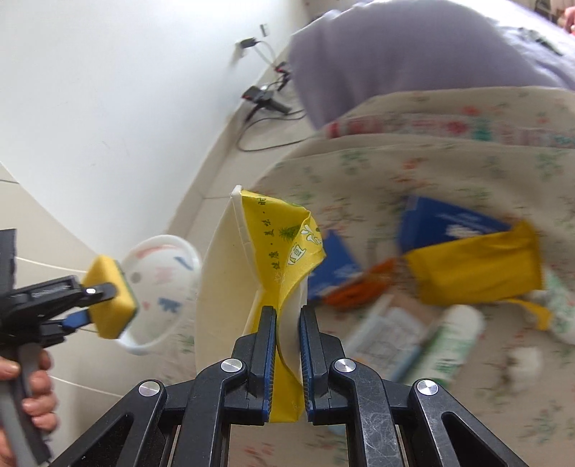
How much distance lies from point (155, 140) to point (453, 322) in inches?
33.23

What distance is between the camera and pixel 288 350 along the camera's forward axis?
0.330ft

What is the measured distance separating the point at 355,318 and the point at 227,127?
1038mm

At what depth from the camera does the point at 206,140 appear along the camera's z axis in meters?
0.865

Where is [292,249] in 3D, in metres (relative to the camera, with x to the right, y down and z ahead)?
(0.001, 0.003, 0.114)

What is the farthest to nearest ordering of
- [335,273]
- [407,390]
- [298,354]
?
[335,273] > [298,354] > [407,390]

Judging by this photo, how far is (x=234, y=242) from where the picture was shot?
130 mm

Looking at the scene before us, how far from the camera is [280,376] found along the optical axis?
102 millimetres

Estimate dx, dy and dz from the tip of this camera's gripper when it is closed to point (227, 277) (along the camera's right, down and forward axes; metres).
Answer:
(-0.038, -0.015, 0.006)

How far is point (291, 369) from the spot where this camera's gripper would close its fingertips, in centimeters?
3.7

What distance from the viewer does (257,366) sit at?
7.2 centimetres

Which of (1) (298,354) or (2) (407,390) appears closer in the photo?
(2) (407,390)

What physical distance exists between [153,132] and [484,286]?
864mm

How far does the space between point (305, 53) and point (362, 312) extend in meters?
0.311

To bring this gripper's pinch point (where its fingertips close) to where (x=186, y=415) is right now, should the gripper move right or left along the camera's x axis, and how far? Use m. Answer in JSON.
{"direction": "left", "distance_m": 0.028}

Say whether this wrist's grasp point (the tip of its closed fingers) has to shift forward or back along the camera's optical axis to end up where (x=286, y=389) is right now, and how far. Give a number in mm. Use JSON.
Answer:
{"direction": "back", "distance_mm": 26}

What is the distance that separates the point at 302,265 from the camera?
0.104m

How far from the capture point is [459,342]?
12.5 centimetres

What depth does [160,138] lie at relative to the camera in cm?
65.3

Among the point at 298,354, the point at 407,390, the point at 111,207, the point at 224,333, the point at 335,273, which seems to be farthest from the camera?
the point at 111,207

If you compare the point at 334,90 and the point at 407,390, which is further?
the point at 334,90

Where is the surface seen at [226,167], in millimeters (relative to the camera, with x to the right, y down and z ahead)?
(-282, -333, 1002)

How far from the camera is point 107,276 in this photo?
180 millimetres

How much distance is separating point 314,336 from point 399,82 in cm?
26.1

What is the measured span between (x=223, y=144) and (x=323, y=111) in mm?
812

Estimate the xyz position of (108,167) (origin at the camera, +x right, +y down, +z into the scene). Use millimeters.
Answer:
(-502, -206, 494)

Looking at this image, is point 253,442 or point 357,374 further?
point 253,442
